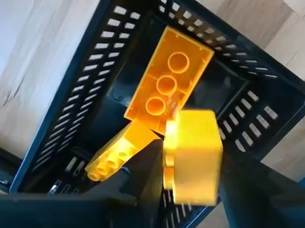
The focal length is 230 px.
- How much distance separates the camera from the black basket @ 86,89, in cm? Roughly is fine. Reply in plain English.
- Maybe 14 cm.
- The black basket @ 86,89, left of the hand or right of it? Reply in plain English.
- I'd say left.
